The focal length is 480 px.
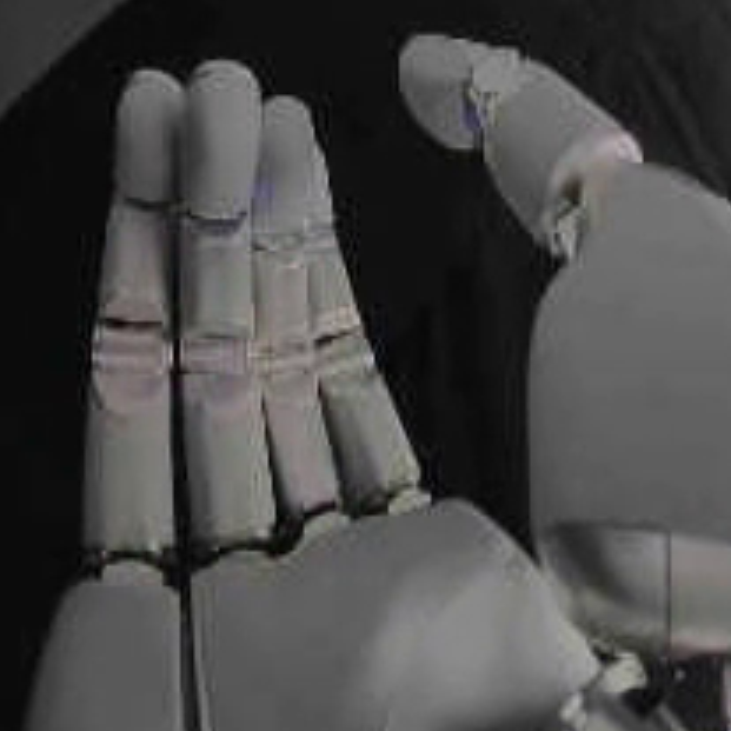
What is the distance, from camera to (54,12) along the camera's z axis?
19.1cm

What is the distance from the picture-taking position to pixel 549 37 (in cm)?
69.4

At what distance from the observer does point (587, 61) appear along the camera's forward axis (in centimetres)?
72.6

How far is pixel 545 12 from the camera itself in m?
0.694

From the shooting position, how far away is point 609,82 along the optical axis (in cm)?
74.3

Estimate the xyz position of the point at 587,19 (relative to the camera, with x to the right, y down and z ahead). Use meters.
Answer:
(0.421, -0.518, 0.731)

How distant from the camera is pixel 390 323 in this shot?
58.4 cm

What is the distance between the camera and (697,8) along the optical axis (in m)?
0.880

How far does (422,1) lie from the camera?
610 millimetres

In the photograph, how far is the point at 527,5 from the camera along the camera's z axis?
68.0 centimetres
